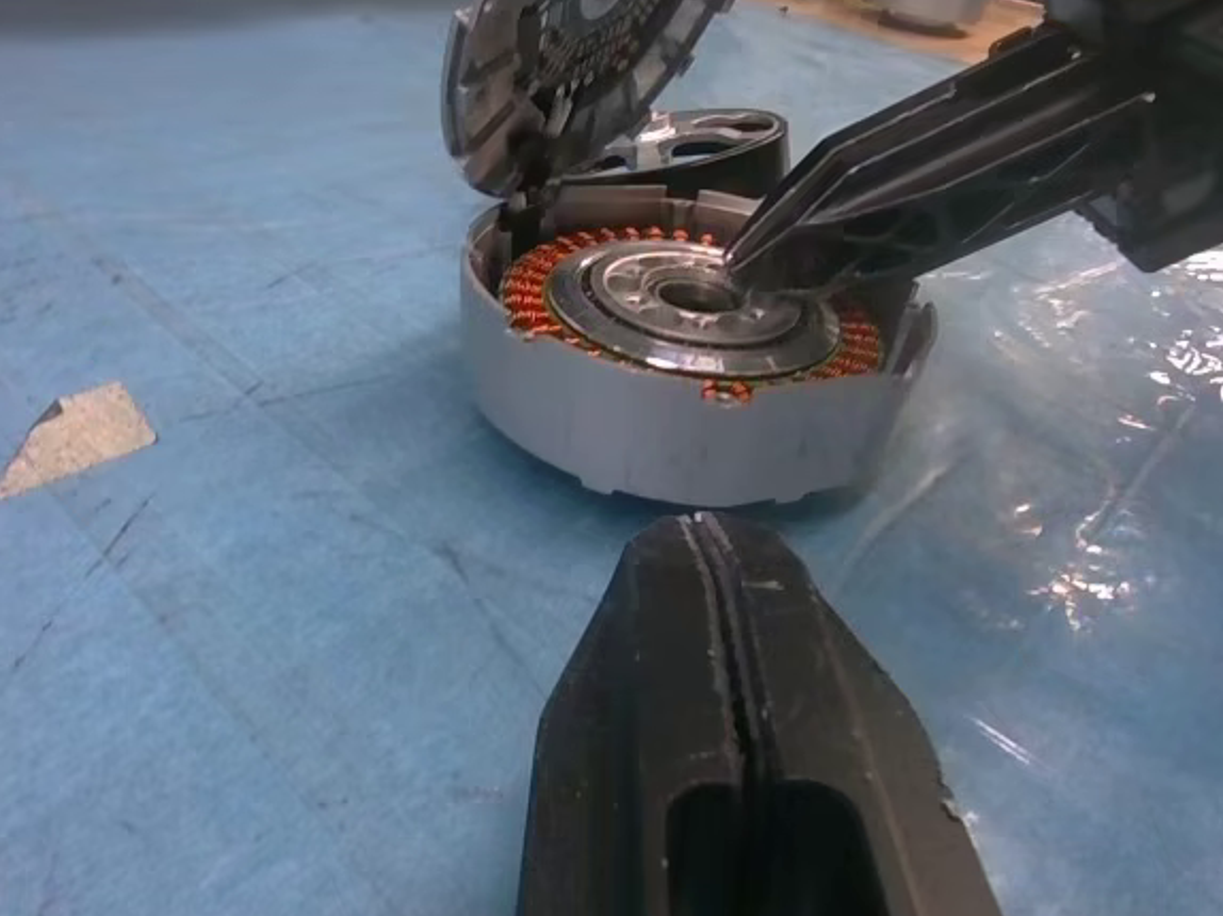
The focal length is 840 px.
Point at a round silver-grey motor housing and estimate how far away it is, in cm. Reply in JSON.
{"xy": [636, 422], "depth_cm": 13.8}
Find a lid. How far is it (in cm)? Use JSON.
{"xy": [555, 69], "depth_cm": 16.7}
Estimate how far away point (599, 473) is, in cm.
14.5
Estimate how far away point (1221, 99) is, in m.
0.14
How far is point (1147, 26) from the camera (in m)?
0.13
